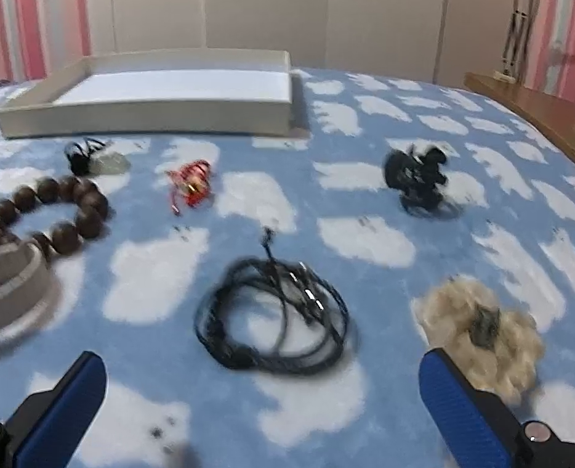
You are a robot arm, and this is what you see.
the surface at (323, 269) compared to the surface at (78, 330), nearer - The surface at (78, 330).
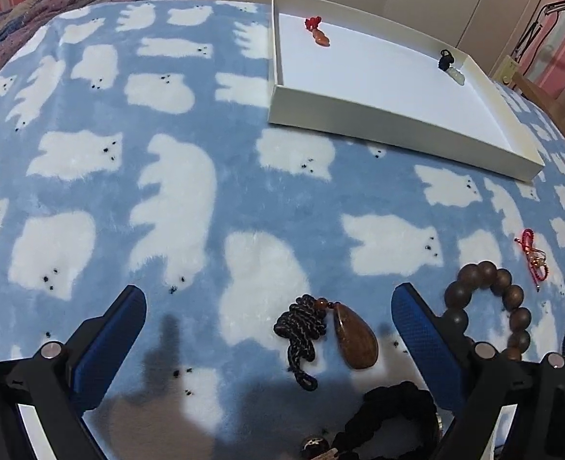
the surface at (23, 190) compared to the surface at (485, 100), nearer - The surface at (23, 190).
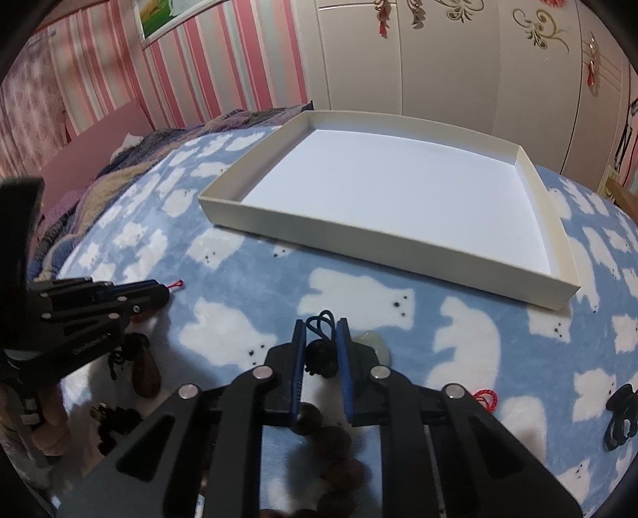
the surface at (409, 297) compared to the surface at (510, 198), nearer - The surface at (409, 297).
